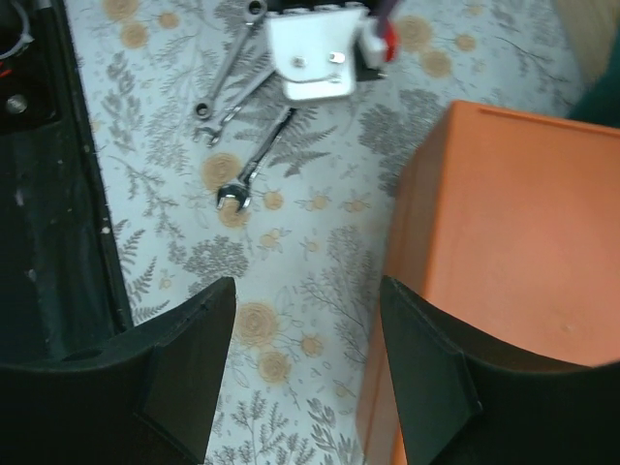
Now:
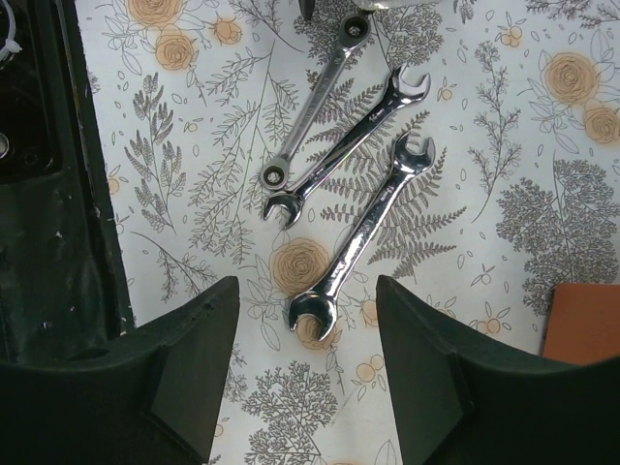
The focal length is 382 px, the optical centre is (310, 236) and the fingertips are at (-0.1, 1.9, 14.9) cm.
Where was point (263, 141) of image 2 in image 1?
[194, 91]
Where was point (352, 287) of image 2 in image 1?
[257, 184]
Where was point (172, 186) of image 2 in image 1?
[134, 124]
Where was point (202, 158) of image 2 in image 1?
[154, 105]
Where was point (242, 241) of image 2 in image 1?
[182, 157]
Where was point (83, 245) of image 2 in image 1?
[76, 168]
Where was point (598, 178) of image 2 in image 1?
[433, 101]
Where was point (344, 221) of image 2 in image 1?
[250, 140]
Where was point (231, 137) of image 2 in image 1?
[172, 89]
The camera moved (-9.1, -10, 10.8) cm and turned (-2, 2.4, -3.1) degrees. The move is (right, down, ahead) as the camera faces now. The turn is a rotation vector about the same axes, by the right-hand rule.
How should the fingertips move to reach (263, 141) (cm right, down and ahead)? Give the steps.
In image 1: (194, 91)
Lens distortion: small
With the camera's turn undone = (194, 91) rotated by (2, -2.4, 3.1) degrees = (183, 67)
Disparity in x = 183 - 263 = -80 px
Pixels from centre = 183 - 310 = -127 px
Depth = (focal length · move right - pixels from centre · move ahead) / disparity = (382 · (-9.1) - (-127) · 10.8) / (-80) = (-3476.2 - (-1371.6)) / (-80) = -2104.6 / (-80) = 26.3 cm
Right of the camera = (x - centre x) · depth / focal length = (263 - 310) · 26.3 / 382 = -3.2 cm
Down from the camera = (y - centre y) · depth / focal length = (141 - 236) · 26.3 / 382 = -6.5 cm
Offset = (right, down, depth) - fingertips = (-3.2, -6.5, 26.3) - (-0.1, 1.9, 14.9) = (-3.1, -8.4, 11.4) cm
Between the fingers? no
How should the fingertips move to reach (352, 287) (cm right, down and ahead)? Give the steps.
In image 1: (257, 184)
Lens distortion: small
With the camera's turn undone = (257, 184) rotated by (2, -2.4, 3.1) degrees = (244, 167)
Disparity in y = 167 - 287 = -120 px
Pixels from centre = 167 - 236 = -69 px
Depth = (focal length · move down - pixels from centre · move ahead) / disparity = (382 · (-10) - (-69) · 10.8) / (-120) = (-3820 - (-745.2)) / (-120) = -3074.8 / (-120) = 25.6 cm
Right of the camera = (x - centre x) · depth / focal length = (352 - 310) · 25.6 / 382 = 2.8 cm
Down from the camera = (y - centre y) · depth / focal length = (287 - 236) · 25.6 / 382 = 3.4 cm
Offset = (right, down, depth) - fingertips = (2.8, 3.4, 25.6) - (-0.1, 1.9, 14.9) = (2.9, 1.5, 10.7) cm
Between the fingers? no
